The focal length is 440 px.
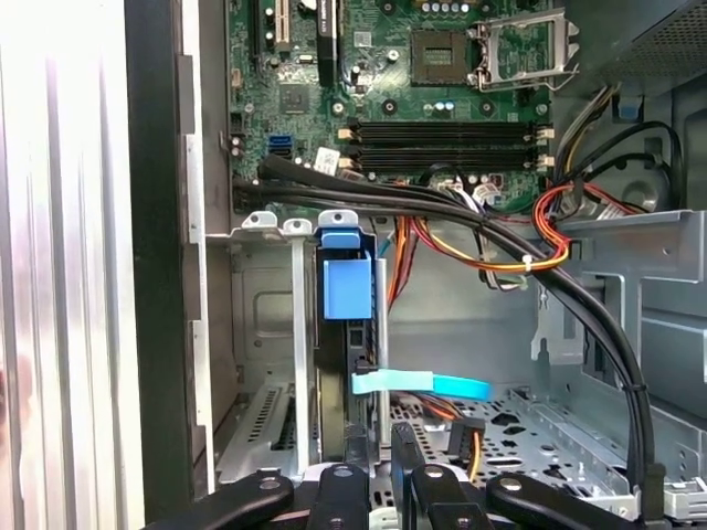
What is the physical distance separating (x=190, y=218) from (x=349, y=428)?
4.11 inches

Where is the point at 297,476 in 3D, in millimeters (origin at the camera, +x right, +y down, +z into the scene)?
(-25, 93, 196)

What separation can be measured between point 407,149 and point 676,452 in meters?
0.245

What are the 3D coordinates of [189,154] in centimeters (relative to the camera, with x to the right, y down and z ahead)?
(-6.7, -4.7, 17.8)

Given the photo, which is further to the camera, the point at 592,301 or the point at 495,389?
the point at 495,389

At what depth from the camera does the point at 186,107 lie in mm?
176

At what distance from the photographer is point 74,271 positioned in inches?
13.39

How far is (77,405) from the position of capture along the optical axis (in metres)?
0.345

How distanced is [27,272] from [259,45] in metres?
0.250

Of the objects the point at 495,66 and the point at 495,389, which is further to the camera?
the point at 495,389

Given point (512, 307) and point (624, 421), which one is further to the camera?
point (512, 307)

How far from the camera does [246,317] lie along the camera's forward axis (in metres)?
0.343

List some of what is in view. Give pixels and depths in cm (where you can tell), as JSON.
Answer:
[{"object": "disk", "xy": [344, 290], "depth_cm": 19.4}, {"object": "light-blue data cable", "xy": [425, 382]}]

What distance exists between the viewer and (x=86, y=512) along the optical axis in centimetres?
35.1

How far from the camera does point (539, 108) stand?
334 millimetres

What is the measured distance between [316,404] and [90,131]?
0.287 m

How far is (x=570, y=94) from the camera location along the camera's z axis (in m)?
0.341

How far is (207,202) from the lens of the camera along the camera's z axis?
0.899 ft
